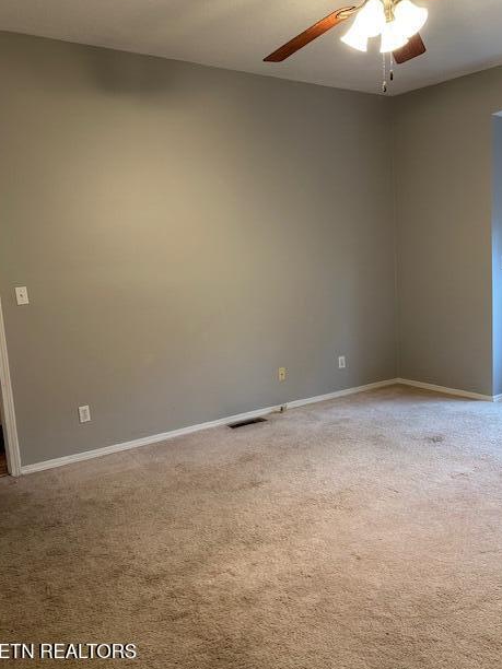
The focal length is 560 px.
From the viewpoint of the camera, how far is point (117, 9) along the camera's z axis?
121 inches

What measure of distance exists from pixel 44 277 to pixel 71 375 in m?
0.67

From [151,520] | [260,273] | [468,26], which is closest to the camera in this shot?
[151,520]

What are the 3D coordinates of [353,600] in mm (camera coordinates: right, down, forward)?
(393, 1016, 2121)

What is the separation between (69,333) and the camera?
3.67m

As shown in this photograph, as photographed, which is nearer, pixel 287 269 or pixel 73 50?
pixel 73 50

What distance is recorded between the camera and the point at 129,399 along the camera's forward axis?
3938mm

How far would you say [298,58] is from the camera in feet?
13.2

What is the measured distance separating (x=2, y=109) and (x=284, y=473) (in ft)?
9.10

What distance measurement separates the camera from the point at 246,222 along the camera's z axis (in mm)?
4395

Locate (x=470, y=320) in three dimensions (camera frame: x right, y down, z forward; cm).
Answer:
(190, -12, 480)

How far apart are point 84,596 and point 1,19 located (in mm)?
3064

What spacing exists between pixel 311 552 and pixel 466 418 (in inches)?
89.6

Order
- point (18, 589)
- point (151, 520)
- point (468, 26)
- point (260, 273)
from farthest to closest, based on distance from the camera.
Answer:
point (260, 273), point (468, 26), point (151, 520), point (18, 589)

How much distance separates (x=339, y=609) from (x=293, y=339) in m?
2.86

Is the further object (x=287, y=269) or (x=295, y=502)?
(x=287, y=269)

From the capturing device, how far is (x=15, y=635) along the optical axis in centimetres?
203

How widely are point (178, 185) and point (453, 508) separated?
279 centimetres

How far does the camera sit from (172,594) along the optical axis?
7.30 feet

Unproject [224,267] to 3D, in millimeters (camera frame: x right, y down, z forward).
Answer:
(-204, -523, 4308)

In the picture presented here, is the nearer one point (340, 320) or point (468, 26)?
point (468, 26)

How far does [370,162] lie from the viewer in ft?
16.8

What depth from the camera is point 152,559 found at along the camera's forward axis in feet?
8.19
